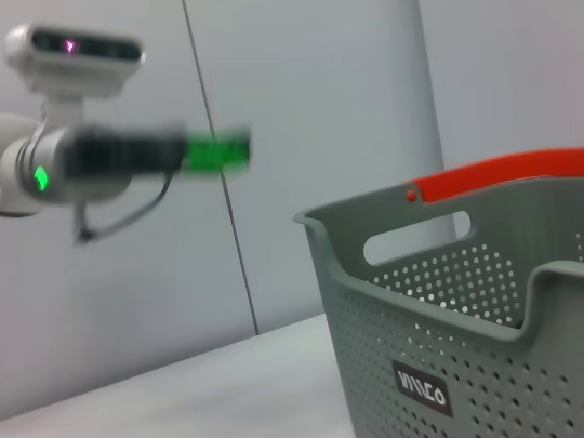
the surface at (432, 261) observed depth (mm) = 596
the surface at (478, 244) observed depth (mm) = 607
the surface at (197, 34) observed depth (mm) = 823
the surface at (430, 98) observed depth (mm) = 951
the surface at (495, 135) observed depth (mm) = 829
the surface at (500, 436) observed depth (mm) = 331
